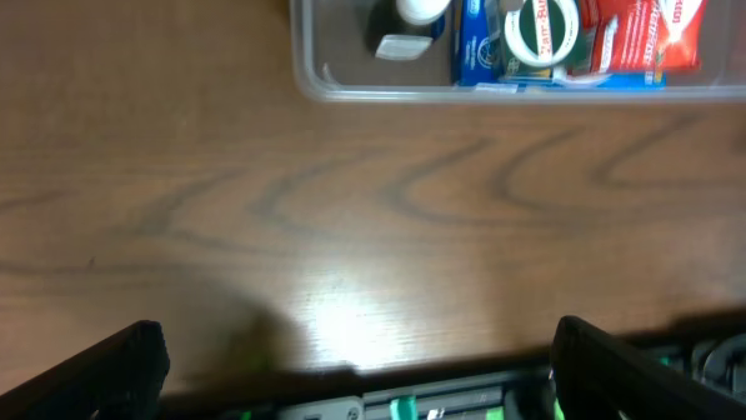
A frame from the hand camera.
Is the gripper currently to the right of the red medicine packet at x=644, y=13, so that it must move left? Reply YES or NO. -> NO
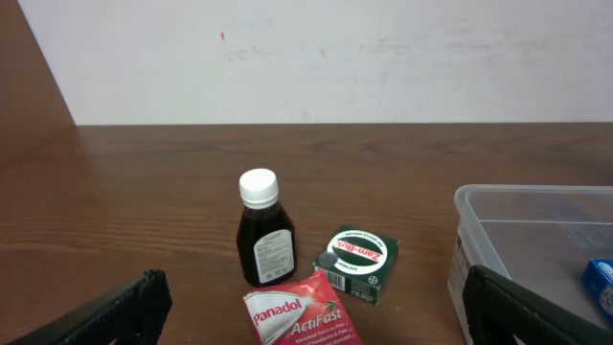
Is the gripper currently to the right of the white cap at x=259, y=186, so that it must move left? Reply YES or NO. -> YES
